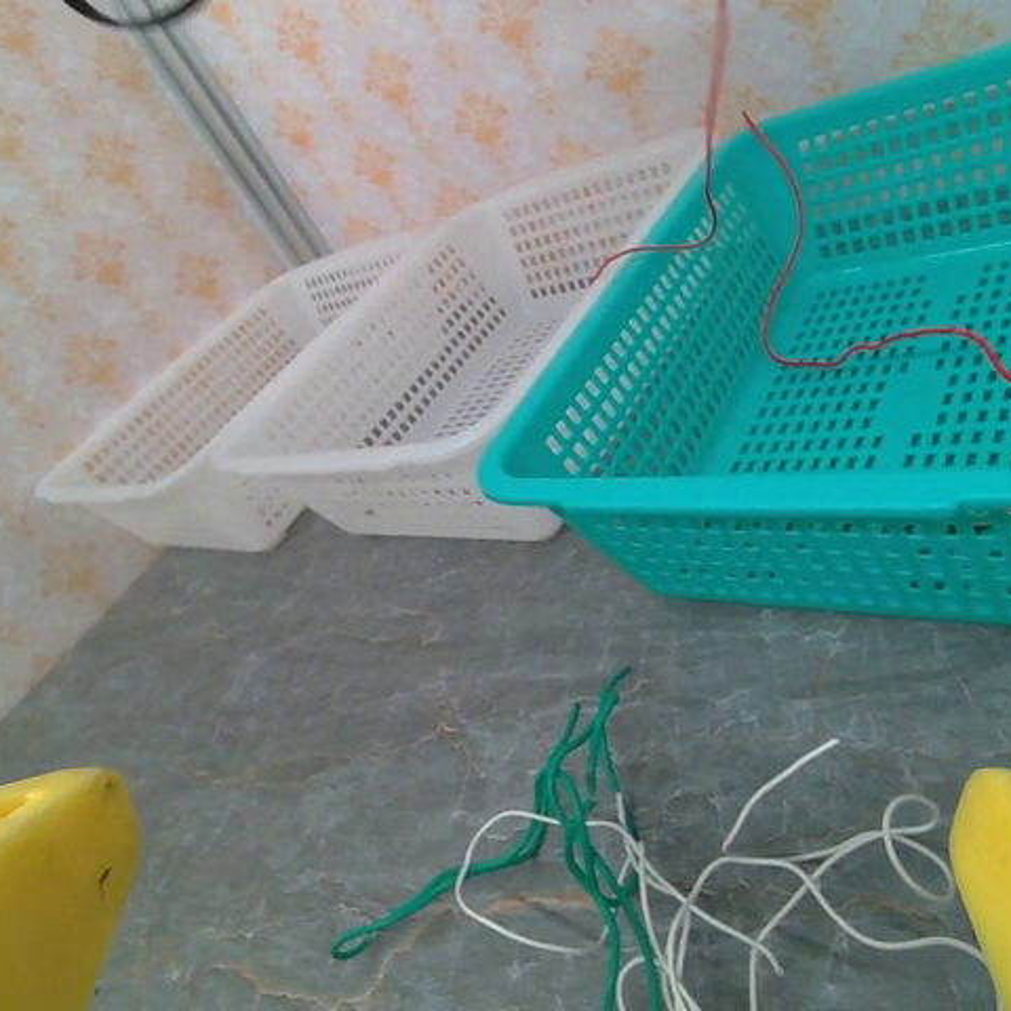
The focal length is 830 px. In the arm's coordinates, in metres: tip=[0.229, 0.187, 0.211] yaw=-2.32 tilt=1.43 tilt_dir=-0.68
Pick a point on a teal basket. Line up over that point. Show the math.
Teal basket: at (847, 517)
Where the gripper would land: below the picture
Gap right in the picture: about 0.052 m
Gap up in the picture: about 0.140 m
Picture right, in the arm's axes = (cos(yaw), sin(yaw)) = (cos(-2.32), sin(-2.32)) = (-0.681, -0.732)
Picture up, in the arm's axes = (-sin(yaw), cos(yaw)) = (0.732, -0.681)
Move = gap right * picture right + gap up * picture up = 0.052 * (-0.681, -0.732) + 0.140 * (0.732, -0.681) = (0.067, -0.133) m
Goal = tip + move = (0.229, 0.187) + (0.067, -0.133) = (0.296, 0.054) m
Length of the move = sqrt(0.067^2 + (-0.133)^2) = 0.149 m
Already lined up (within 0.02 m)? 0.149 >= 0.02, so no
